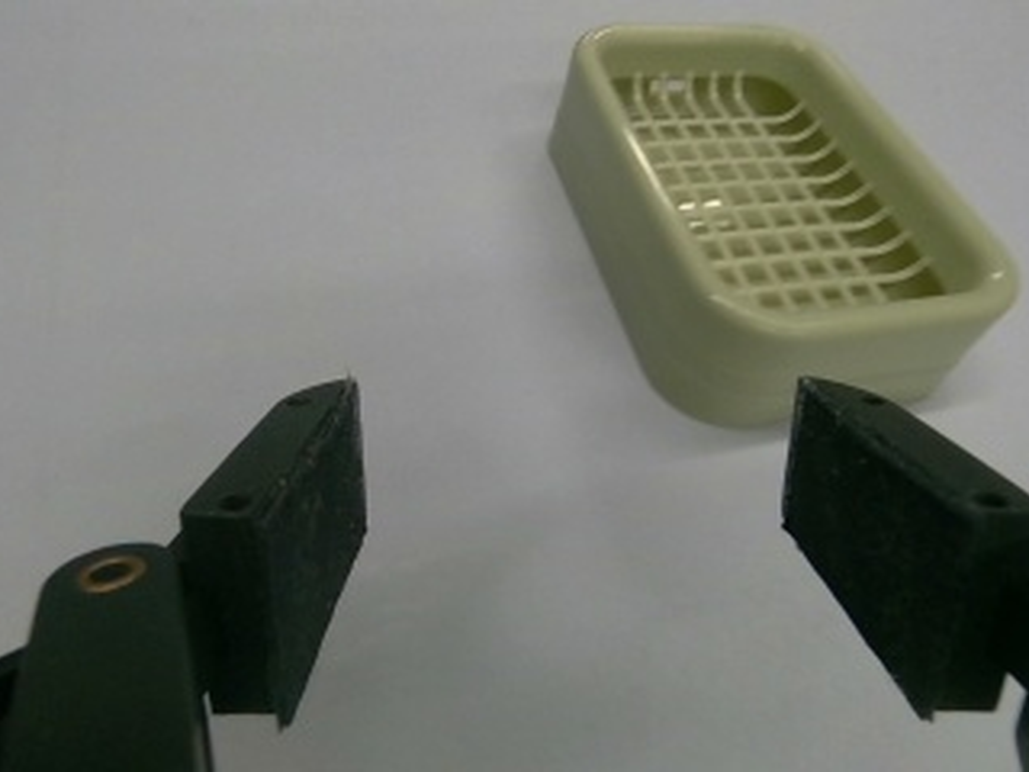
- Give your best guess for how wide the pale green slatted soap dish is.
- Around 0.129 meters.
- camera to the pale green slatted soap dish distance pls
- Around 0.179 meters.
